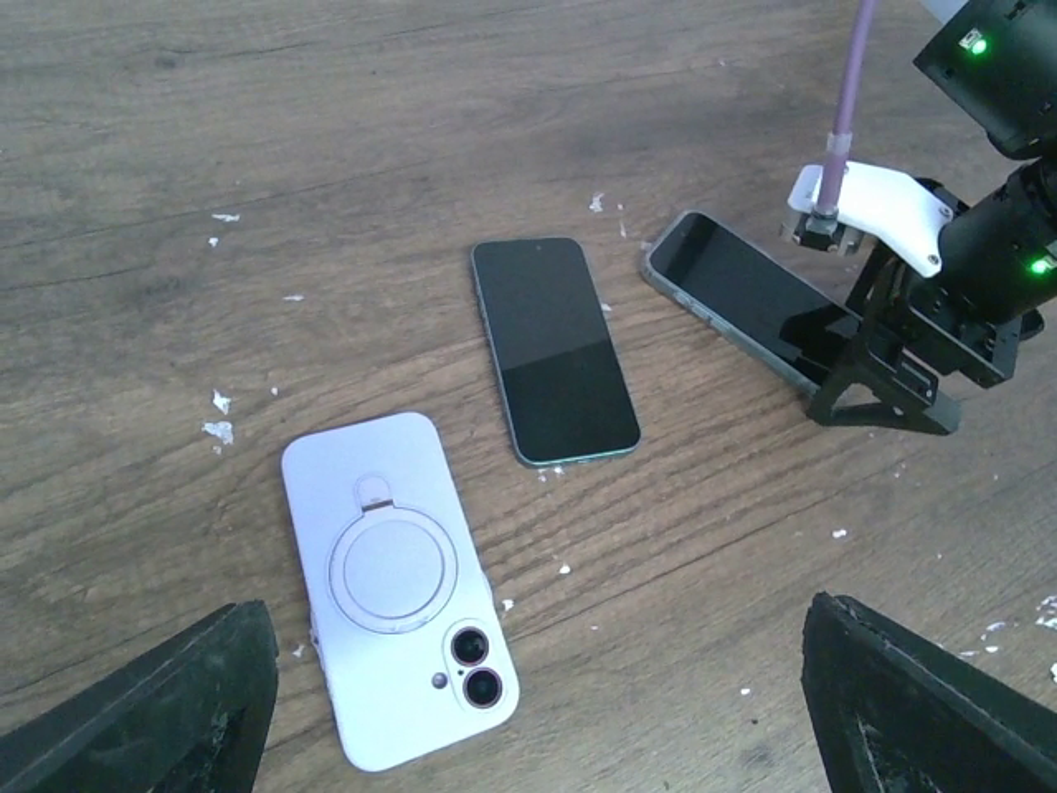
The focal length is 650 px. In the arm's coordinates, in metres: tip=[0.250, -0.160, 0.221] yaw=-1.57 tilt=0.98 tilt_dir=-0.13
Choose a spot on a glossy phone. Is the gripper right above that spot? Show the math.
Glossy phone: pixel (702, 265)
Going straight down, the gripper lands at: (449, 730)
Error right in the picture: about 0.148 m
Error up in the picture: about 0.271 m
Picture right, in the arm's axes = (cos(yaw), sin(yaw)) = (cos(-1.57), sin(-1.57)) = (0.001, -1.000)
Picture up, in the arm's axes = (-sin(yaw), cos(yaw)) = (1.000, 0.001)
Move = error right * picture right + error up * picture up = 0.148 * (0.001, -1.000) + 0.271 * (1.000, 0.001) = (0.271, -0.148) m
Target = tip + move = (0.250, -0.160) + (0.271, -0.148) = (0.521, -0.308) m
Length of the move = sqrt(0.271^2 + (-0.148)^2) = 0.309 m
Lined up (within 0.02 m)? 0.309 >= 0.02, so no
